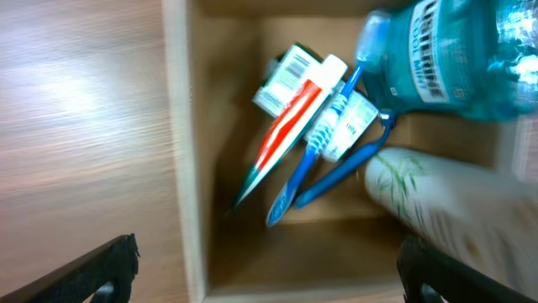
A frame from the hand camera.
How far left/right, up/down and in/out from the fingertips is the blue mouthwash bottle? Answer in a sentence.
The TCP reaches the blue mouthwash bottle after a tool-frame translation of 0.090m to the right, 0.052m up and 0.064m forward.
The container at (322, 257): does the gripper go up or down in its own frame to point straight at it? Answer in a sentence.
To aim directly at the container at (322, 257), the end effector must shift, in its own frame, down.
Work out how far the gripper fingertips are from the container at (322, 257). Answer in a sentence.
The gap between the jaw tips and the container at (322, 257) is about 0.117m.
